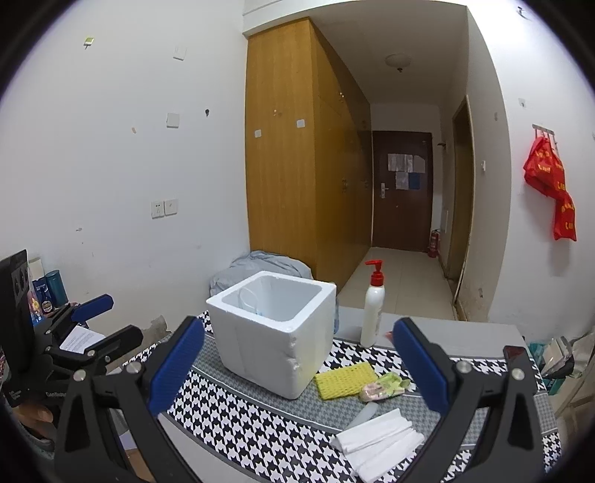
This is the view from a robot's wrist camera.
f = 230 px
(1) For this image, determine the depth of pixel 358,113. I need it in m. Round it. Use a full sentence.
Solution: The photo places pixel 358,113 at a depth of 2.4 meters.
(2) In terms of distance to the camera, which is greater: pixel 475,233 or pixel 433,281? Use a full sentence.
Solution: Of pixel 475,233 and pixel 433,281, the one sitting further away is pixel 433,281.
(3) please estimate depth for pixel 299,194
I need it in m. Round it. Use a full sentence.
Solution: From the look of it, pixel 299,194 is 1.5 meters from the camera.
